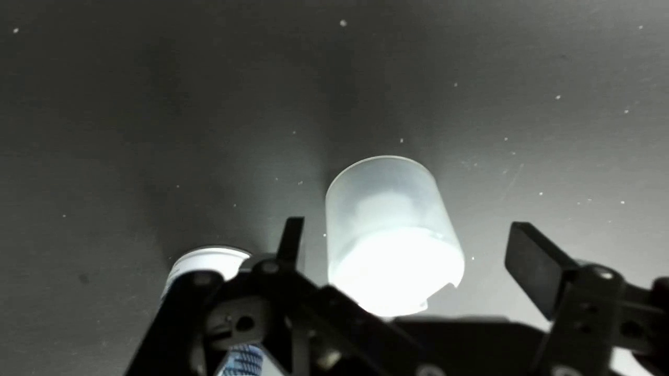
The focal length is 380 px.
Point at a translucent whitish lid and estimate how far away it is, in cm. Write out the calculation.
Pixel: (389, 194)
Edges: (355, 163), (414, 312)
Size in the image = √((414 - 355)² + (312 - 163)²) = 160 px
Actual size ≈ 7.5 cm
Distance from the camera = focal length · actual size / size in the image = 380 · 7.5 / 160 = 17.8 cm
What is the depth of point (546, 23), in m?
0.151
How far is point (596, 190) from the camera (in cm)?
21.0
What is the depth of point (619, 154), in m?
0.195
